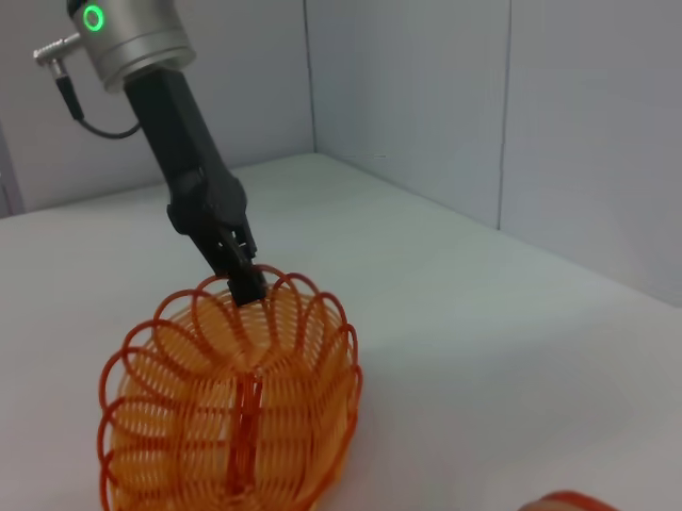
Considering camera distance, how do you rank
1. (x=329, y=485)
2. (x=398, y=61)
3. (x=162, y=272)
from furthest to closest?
1. (x=398, y=61)
2. (x=162, y=272)
3. (x=329, y=485)

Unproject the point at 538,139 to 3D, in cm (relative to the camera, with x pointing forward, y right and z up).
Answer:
(55.0, 16.2, 9.9)

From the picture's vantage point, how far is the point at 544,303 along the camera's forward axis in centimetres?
50.0

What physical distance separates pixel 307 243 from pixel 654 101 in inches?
13.01

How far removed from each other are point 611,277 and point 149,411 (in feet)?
1.21

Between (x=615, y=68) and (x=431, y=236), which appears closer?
(x=615, y=68)

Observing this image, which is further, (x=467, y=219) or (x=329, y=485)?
(x=467, y=219)

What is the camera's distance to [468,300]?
0.51 metres

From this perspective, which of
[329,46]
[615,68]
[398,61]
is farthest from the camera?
[329,46]

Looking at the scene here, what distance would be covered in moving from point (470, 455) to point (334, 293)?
8.42 inches

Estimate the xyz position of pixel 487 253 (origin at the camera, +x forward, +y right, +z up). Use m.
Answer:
(0.589, 0.127, 0.003)

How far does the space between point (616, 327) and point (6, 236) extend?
619 mm

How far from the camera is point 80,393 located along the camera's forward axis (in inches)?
17.11

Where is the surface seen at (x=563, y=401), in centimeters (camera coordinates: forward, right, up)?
(39.3, 13.0, -8.8)

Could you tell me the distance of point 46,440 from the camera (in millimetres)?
394

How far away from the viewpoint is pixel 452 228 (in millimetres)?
649

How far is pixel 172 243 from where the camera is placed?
2.176 feet

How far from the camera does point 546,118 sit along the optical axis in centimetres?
53.5

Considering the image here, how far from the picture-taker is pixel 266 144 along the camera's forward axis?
0.90 meters

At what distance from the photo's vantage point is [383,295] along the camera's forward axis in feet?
1.74

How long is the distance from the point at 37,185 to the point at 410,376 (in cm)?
56.5

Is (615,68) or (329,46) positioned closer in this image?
(615,68)

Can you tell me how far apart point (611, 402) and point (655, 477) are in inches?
2.43
